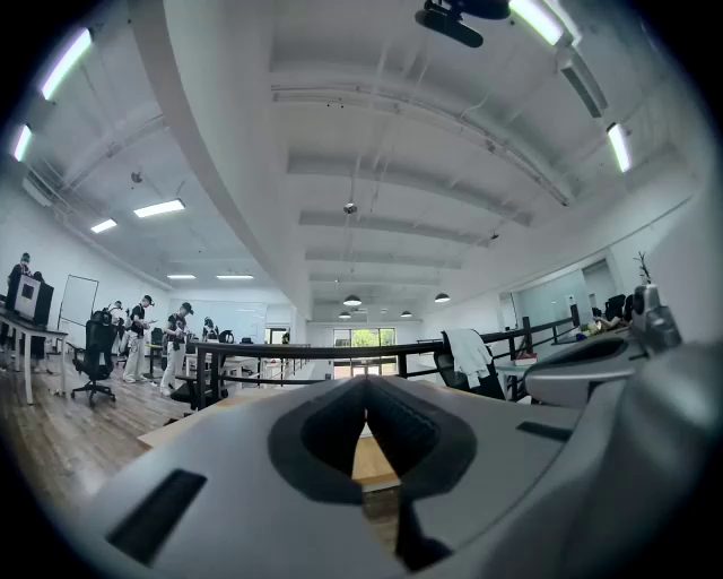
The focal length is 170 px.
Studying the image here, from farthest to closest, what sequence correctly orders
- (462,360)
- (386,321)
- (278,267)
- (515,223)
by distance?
(386,321) → (515,223) → (278,267) → (462,360)

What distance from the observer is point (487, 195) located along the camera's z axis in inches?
108.91

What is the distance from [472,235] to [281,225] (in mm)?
4733

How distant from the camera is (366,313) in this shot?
614.7 cm

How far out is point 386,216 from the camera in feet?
11.871

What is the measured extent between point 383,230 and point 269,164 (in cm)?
272.9

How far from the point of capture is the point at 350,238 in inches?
164.69

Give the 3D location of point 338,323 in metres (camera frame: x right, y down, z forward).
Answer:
(-0.831, 1.229, 5.860)

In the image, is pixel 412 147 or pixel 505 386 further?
pixel 412 147

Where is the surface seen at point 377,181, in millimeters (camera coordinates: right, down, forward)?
(265, -1795, 2550)

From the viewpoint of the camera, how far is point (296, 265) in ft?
12.855

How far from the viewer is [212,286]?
4646 millimetres

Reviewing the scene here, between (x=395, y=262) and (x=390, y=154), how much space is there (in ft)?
10.546

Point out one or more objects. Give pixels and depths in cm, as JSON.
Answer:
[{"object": "black railing", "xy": [340, 354], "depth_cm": 112.3}]

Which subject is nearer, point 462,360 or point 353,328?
point 462,360

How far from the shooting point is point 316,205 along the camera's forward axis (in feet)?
10.506

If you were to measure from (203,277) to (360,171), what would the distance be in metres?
5.636

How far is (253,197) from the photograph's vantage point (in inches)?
59.90
